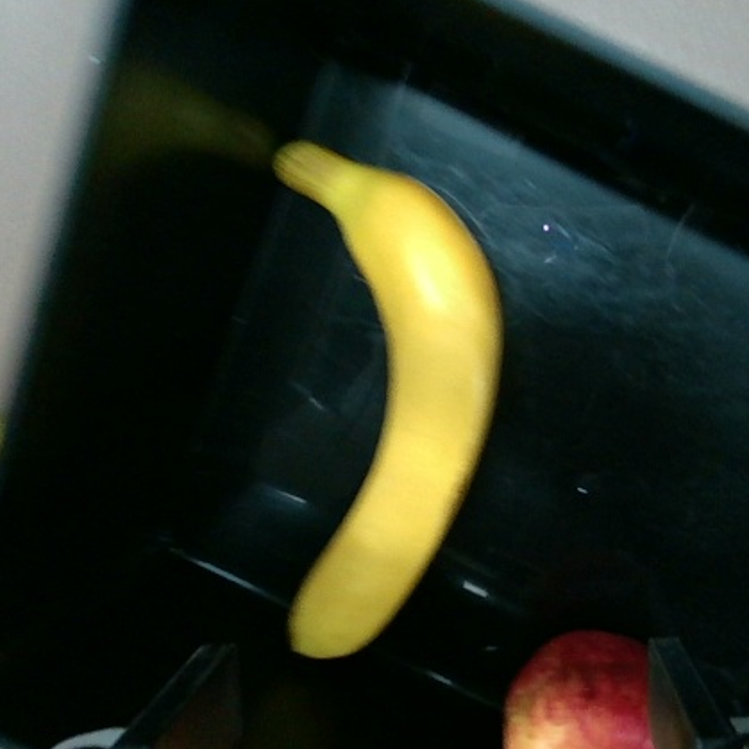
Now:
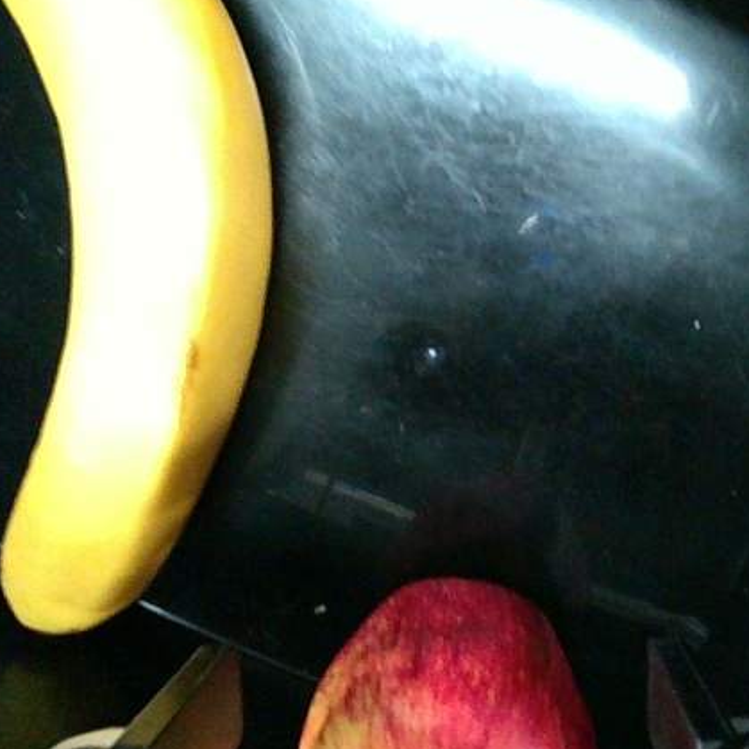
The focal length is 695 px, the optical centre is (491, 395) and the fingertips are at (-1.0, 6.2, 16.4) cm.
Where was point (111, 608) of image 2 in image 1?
[366, 642]
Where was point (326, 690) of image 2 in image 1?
[518, 705]
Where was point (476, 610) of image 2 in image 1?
[618, 653]
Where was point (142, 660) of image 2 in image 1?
[367, 680]
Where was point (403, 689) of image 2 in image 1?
[588, 705]
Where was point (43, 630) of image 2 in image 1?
[315, 656]
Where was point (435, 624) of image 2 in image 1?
[593, 663]
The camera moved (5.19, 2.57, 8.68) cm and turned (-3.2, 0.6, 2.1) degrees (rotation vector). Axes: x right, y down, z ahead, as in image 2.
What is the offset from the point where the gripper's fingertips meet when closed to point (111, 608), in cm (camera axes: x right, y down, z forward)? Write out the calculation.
In image 1: (366, 642)
Lens distortion: small
Without the rotation = (366, 642) rotated by (3.2, -0.6, -2.1) degrees = (369, 604)
Parallax in x = 369 - 111 = 258 px
Pixels from centre = 369 - 491 = -122 px
Depth = (focal length * move right - pixels from centre * move ahead) / parallax = (695 * 5.19 - (-122) * 8.68) / 258 = (3607.05 - (-1058.96)) / 258 = 4666.01 / 258 = 18.1 cm
Right of the camera = (x - centre x) * depth / focal length = (111 - 491) * 18.1 / 695 = -9.9 cm
Down from the camera = (y - centre y) * depth / focal length = (608 - 395) * 18.1 / 695 = 5.5 cm
Offset = (right, down, depth) - fingertips = (-9.9, 5.5, 18.1) - (-1.0, 6.2, 16.4) = (-8.9, -0.7, 1.7) cm
Between the fingers? no
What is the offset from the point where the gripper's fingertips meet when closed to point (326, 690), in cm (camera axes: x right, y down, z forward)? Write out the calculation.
In image 1: (518, 705)
Lens distortion: small
Without the rotation = (518, 705) rotated by (3.2, -0.6, -2.1) degrees = (521, 658)
Parallax in x = 521 - 326 = 195 px
Pixels from centre = 521 - 491 = 30 px
Depth = (focal length * move right - pixels from centre * move ahead) / parallax = (695 * 5.19 - 30 * 8.68) / 195 = (3607.05 - 260.4) / 195 = 3346.65 / 195 = 17.2 cm
Right of the camera = (x - centre x) * depth / focal length = (326 - 491) * 17.2 / 695 = -4.1 cm
Down from the camera = (y - centre y) * depth / focal length = (690 - 395) * 17.2 / 695 = 7.3 cm
Offset = (right, down, depth) - fingertips = (-4.1, 7.3, 17.2) - (-1.0, 6.2, 16.4) = (-3.1, 1.1, 0.8) cm
Between the fingers? maybe
